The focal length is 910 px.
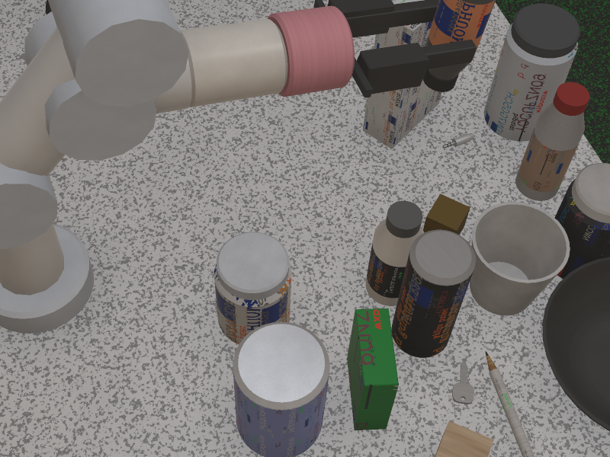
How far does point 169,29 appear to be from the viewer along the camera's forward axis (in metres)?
0.603

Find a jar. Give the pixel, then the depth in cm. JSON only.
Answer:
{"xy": [252, 284], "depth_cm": 74.5}

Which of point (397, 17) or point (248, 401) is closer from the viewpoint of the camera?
point (248, 401)

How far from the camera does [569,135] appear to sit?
84.8cm

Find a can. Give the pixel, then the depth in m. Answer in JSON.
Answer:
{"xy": [431, 292], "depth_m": 0.726}

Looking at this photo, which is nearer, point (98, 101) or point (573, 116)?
point (98, 101)

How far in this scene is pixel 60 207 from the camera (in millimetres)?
901

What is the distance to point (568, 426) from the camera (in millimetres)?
790

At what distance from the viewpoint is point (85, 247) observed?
0.838 metres

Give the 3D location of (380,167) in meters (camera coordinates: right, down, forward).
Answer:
(0.078, -0.064, 0.946)

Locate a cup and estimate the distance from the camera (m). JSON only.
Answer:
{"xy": [516, 254], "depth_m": 0.867}

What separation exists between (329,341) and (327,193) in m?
0.168

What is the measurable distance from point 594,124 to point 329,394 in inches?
47.17

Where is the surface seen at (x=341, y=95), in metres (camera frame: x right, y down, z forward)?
(0.041, -0.146, 1.001)

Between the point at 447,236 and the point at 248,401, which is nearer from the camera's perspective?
the point at 248,401

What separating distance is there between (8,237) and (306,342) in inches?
9.68

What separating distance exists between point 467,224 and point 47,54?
1.484 feet

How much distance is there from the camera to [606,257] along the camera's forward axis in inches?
32.63

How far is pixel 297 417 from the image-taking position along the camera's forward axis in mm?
692

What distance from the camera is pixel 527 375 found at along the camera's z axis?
81.6 centimetres
